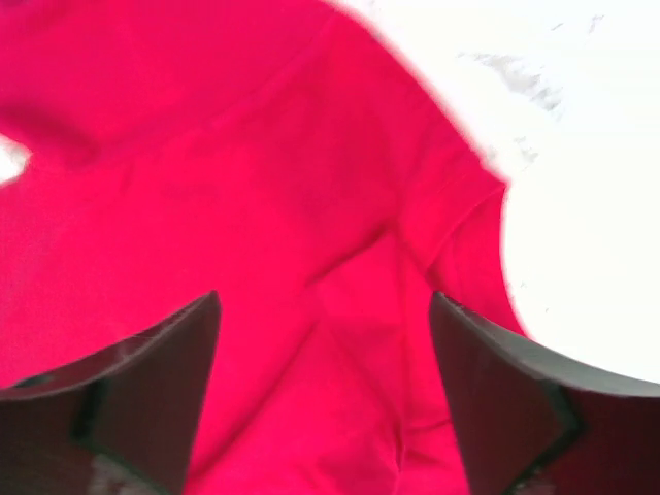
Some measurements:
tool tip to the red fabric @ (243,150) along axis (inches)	4.7
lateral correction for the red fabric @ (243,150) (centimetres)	left by 4.7
